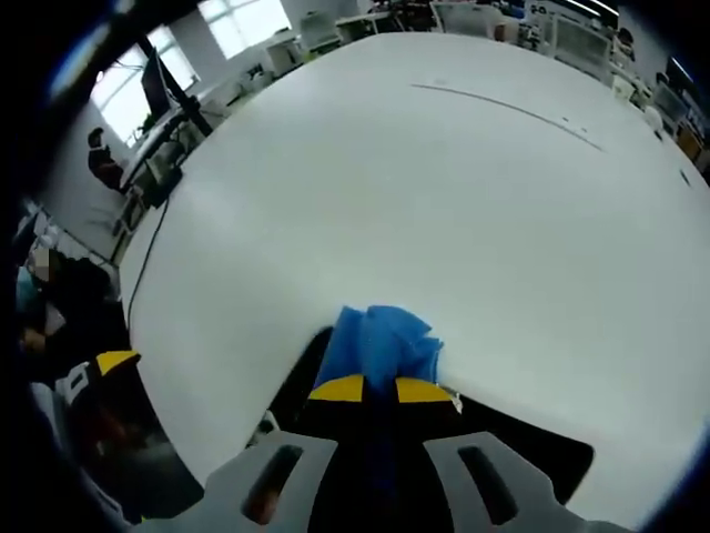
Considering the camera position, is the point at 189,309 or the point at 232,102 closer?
the point at 189,309

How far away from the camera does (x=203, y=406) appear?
0.148m

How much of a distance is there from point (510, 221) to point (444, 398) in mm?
143

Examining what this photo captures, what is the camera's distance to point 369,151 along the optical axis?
0.221 m

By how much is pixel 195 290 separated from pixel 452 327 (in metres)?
0.249

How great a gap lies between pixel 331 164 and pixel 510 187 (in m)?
0.178

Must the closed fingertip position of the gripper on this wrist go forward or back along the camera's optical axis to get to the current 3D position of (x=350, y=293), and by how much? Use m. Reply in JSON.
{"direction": "forward", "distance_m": 0.035}

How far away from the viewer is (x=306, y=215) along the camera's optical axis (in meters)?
0.202

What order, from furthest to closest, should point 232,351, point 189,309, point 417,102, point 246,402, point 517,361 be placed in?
point 417,102 > point 189,309 > point 232,351 > point 246,402 > point 517,361

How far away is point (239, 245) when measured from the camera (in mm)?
209

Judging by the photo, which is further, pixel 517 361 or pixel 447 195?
pixel 447 195

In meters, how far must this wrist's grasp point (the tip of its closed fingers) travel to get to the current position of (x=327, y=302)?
0.063

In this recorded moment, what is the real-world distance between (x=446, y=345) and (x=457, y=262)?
0.058 metres

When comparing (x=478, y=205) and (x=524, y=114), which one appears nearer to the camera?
(x=478, y=205)

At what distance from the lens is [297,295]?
0.171m

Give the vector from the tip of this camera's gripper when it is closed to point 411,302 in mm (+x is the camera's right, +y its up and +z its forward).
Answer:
(16, 35, 23)

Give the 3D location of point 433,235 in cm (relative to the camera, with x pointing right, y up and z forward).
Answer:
(4.7, 2.6, 16.6)

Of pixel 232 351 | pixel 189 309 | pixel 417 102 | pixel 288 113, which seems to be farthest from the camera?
pixel 288 113

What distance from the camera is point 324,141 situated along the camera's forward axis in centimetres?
24.8

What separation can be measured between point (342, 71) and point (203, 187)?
1.253 ft

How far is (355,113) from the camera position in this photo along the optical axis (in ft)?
0.869

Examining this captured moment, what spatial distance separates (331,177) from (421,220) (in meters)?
0.104

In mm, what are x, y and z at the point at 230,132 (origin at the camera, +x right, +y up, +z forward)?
(-293, 293, 365)

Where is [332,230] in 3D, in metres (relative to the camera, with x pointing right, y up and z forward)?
(-0.030, 0.034, 0.188)

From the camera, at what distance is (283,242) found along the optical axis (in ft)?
0.641

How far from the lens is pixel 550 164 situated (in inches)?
6.70

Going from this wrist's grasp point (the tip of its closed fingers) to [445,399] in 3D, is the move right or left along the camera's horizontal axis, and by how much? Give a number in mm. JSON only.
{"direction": "right", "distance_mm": 19}
